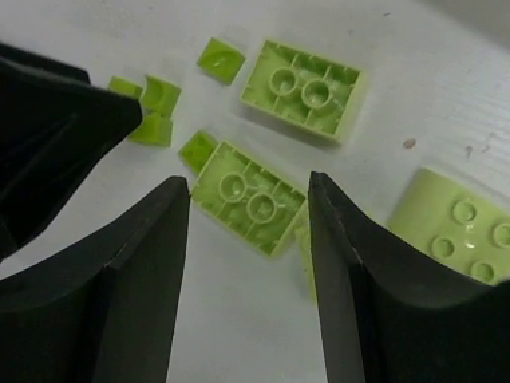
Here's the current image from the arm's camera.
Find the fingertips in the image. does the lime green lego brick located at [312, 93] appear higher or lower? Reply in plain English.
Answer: In the image, the lime green lego brick located at [312, 93] appears higher than the fingertips.
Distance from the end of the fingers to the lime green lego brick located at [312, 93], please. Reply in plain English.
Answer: The straight-line distance between the gripper tips and the lime green lego brick located at [312, 93] is 92 millimeters.
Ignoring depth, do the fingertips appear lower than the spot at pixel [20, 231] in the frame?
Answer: No.
